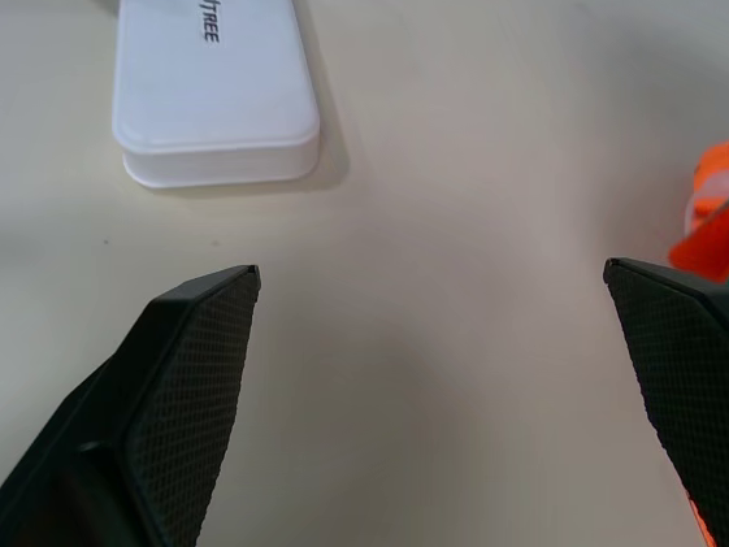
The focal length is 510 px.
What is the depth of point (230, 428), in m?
0.085
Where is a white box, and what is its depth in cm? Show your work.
Location: (225, 8)
Edge pixels: (117, 60), (302, 49)
Apparent span = √((302 - 117)² + (60 - 49)²) = 185 px
Physical span ≈ 7.3 cm
Depth = focal length × physical span / apparent span = 510 × 7.3 / 185 = 20.1 cm
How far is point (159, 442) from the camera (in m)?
0.061
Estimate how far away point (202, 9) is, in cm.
21.8
